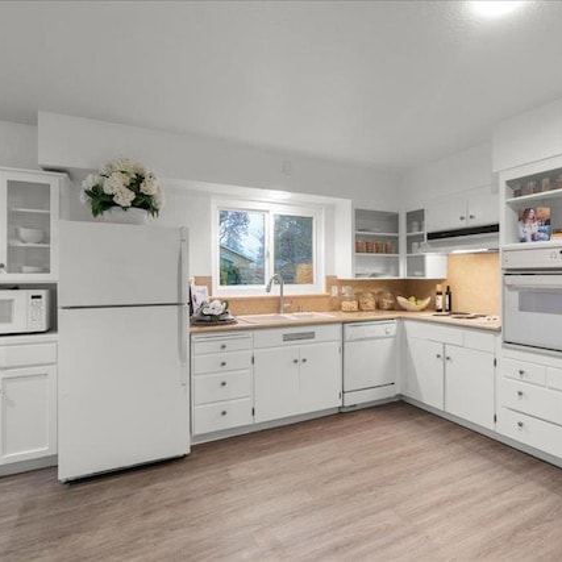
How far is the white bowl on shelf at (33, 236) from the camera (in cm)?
281.1
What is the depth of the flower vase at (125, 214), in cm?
277.1
